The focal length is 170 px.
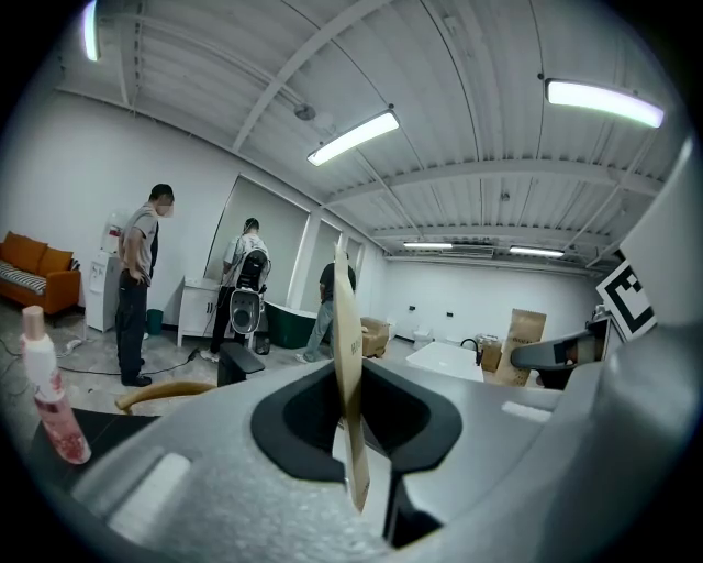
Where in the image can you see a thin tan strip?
[346, 320]

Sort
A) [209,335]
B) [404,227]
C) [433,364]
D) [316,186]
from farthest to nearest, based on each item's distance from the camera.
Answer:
[404,227] → [316,186] → [209,335] → [433,364]

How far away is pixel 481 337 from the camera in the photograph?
3.33 metres

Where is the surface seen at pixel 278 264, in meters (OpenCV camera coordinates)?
(-1.378, -0.272, 2.988)

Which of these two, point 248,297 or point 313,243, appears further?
point 313,243

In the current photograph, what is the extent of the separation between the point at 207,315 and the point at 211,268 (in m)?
0.84

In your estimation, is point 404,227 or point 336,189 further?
point 404,227

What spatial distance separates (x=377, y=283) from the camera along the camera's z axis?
533.6 cm

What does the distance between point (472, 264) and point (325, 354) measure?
14.457 ft

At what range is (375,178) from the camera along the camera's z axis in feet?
8.04

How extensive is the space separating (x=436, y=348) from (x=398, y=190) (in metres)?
2.59

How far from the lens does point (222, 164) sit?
6.185ft

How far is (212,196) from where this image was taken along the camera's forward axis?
6.275ft

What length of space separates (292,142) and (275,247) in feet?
5.87

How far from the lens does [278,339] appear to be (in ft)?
8.06

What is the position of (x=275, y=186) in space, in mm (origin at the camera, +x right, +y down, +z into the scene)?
(-1391, -1690, 2655)

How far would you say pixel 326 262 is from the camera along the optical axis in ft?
12.79

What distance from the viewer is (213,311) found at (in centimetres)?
169.3
